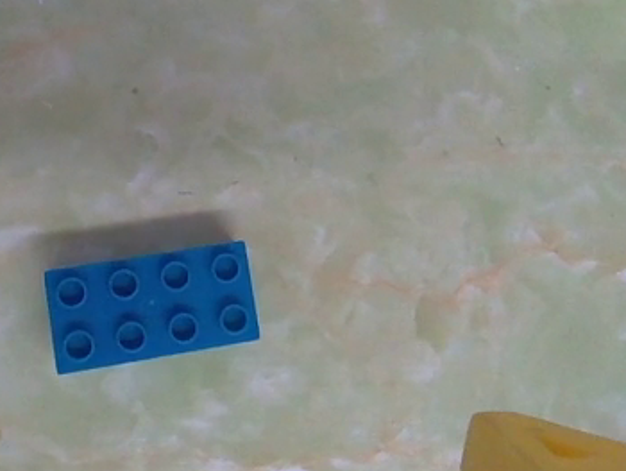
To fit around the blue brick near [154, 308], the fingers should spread 31 millimeters.
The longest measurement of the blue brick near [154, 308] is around 64 millimeters.
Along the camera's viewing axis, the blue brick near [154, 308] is 219 millimeters out.
